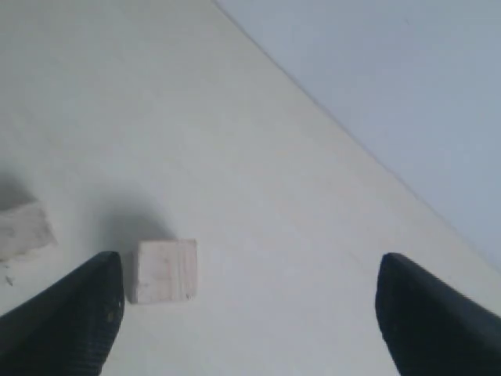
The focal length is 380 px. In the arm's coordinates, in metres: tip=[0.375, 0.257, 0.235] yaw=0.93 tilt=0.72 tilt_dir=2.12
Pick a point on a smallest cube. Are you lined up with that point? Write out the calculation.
Smallest cube: pixel (23, 229)
Spot straight below the gripper: (160, 285)
Error right in the image ≈ -0.107 m
Error up in the image ≈ 0.041 m
Image right, in the arm's axes = (cos(yaw), sin(yaw)) = (cos(0.93), sin(0.93)) = (0.598, 0.802)
Image up, in the arm's axes = (-sin(yaw), cos(yaw)) = (-0.802, 0.598)
Move = error right · image right + error up · image up = -0.107 · (0.598, 0.802) + 0.041 · (-0.802, 0.598) = (-0.097, -0.061) m
New position = tip + move = (0.375, 0.257) + (-0.097, -0.061) = (0.278, 0.196) m
Length of the move = √((-0.097)² + (-0.061)²) = 0.115 m
Lined up (within 0.02 m)? 0.115 ≥ 0.02, so no
